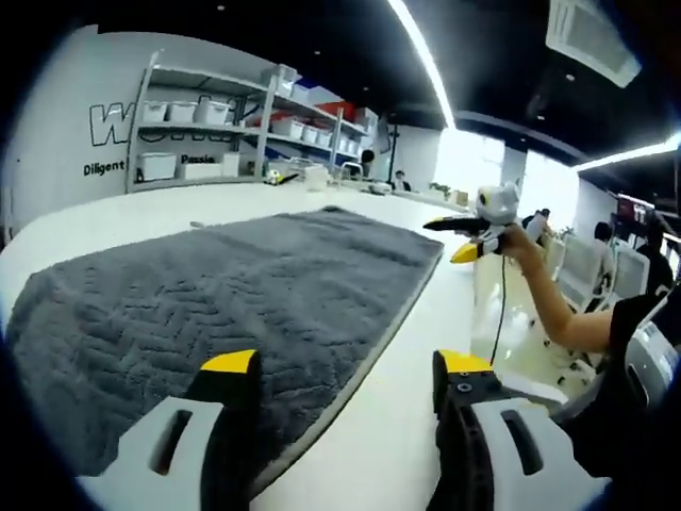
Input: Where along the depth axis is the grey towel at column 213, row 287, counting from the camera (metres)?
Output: 0.176
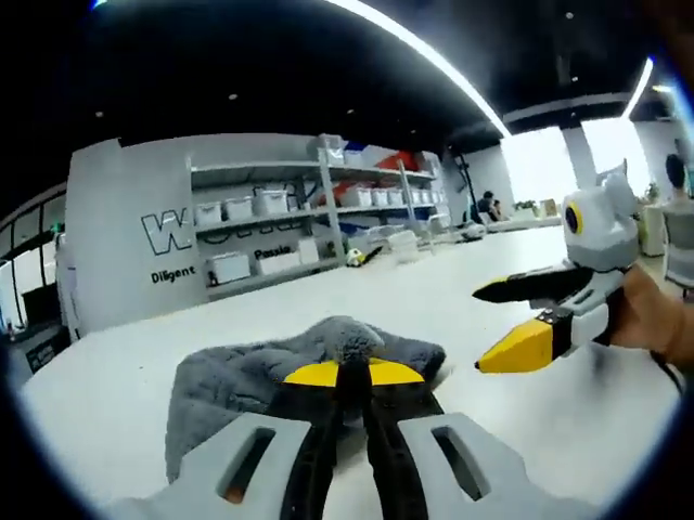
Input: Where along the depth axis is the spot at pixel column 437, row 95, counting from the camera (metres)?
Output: 2.606
